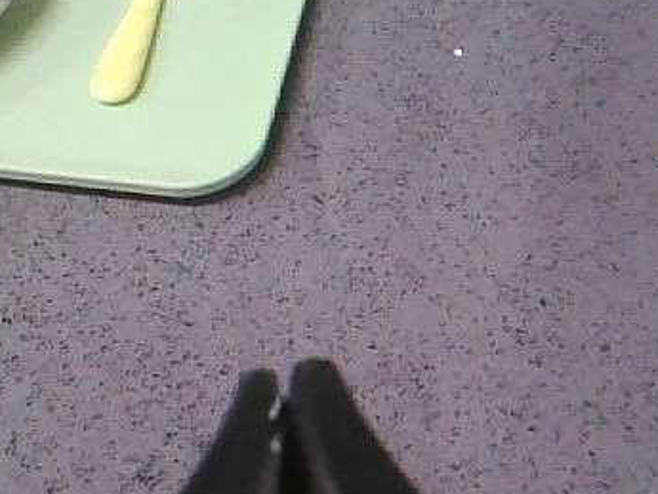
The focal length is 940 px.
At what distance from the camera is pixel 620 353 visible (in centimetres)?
34.5

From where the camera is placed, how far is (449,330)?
352 millimetres

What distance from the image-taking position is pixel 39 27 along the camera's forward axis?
1.510 ft

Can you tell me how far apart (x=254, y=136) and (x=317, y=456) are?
0.319m

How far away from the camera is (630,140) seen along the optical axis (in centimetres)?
40.9

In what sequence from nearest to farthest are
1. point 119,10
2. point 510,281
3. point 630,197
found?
point 510,281 → point 630,197 → point 119,10

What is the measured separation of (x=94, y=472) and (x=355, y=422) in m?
0.243

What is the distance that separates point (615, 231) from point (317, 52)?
6.40 inches

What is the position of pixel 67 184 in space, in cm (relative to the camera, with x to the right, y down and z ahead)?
(-11.0, -2.6, 38.9)

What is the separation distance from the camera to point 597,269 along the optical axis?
1.206ft

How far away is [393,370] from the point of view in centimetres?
34.2

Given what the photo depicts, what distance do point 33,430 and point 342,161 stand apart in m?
0.166

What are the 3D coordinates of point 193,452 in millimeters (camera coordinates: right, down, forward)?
(-46, 70, 324)

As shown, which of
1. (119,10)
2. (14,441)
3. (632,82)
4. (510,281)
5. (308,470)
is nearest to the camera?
(308,470)

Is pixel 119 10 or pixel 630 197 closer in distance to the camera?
pixel 630 197

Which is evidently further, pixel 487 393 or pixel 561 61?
pixel 561 61

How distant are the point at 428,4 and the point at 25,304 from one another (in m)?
0.246

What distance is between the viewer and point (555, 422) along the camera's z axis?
330 millimetres

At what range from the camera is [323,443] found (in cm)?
9.3

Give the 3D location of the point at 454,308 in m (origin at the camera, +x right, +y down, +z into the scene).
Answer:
(0.047, 0.023, 0.358)

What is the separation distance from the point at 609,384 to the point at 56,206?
0.228 metres

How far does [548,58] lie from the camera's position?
1.451 ft
